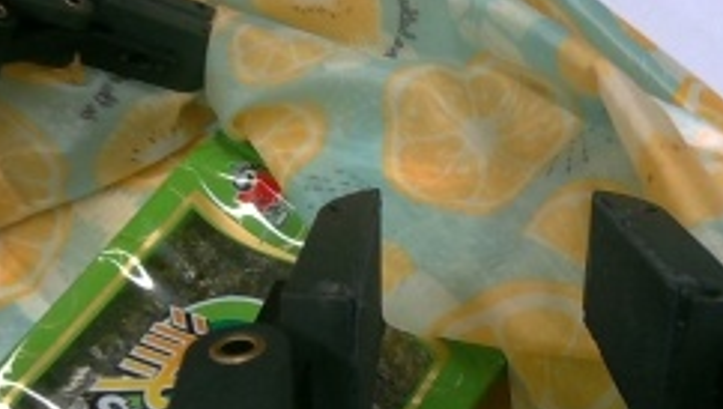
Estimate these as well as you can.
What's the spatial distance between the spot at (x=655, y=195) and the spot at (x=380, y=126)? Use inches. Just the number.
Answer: 2.8
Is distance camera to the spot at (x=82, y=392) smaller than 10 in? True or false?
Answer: true
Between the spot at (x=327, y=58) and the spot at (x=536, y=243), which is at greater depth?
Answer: spot at (x=327, y=58)
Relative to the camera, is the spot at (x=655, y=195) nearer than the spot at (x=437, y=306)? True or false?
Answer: true
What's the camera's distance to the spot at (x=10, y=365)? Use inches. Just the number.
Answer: 6.8
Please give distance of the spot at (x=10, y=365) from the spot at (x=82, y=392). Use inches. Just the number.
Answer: 0.8
